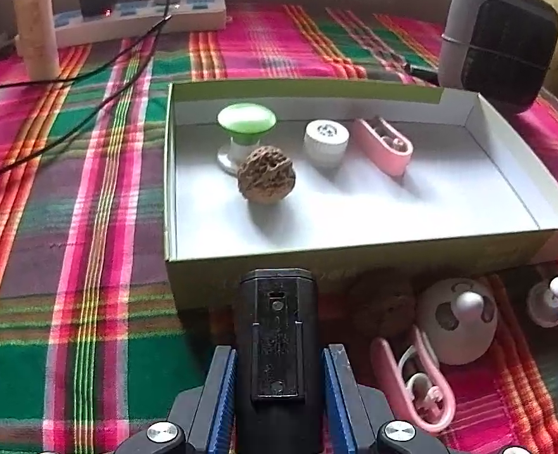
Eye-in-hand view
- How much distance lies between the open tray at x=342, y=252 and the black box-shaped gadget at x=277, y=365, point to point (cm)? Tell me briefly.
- ~6.3 cm
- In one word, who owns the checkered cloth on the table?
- Unknown
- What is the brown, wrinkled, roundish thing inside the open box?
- It looks like a walnut in its shell.
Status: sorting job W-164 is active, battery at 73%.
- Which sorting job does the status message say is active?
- The active sorting job is W-164.
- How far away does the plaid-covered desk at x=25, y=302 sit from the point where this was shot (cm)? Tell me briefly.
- Maybe 15.9 cm.
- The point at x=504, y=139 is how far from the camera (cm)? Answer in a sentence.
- I'd say 25.6 cm.
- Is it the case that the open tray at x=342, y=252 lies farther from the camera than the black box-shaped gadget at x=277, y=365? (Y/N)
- Y.
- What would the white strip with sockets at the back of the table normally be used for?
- Plugging in electrical devices
